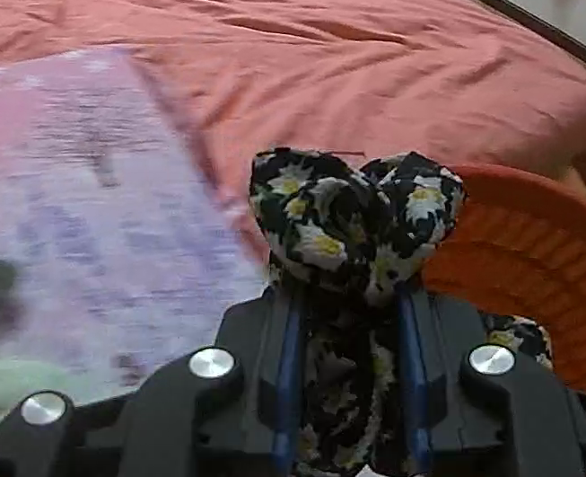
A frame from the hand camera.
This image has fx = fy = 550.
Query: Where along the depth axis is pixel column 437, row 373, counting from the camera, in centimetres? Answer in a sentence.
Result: In this image, the depth of pixel column 437, row 373 is roughly 8.1 centimetres.
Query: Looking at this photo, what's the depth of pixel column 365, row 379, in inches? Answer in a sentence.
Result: Pixel column 365, row 379 lies at roughly 4.2 inches from the camera.
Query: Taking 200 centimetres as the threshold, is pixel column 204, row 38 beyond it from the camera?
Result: no
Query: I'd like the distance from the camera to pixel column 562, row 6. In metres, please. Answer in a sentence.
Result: The depth of pixel column 562, row 6 is 2.202 metres.
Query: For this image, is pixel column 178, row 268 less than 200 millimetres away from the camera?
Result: no
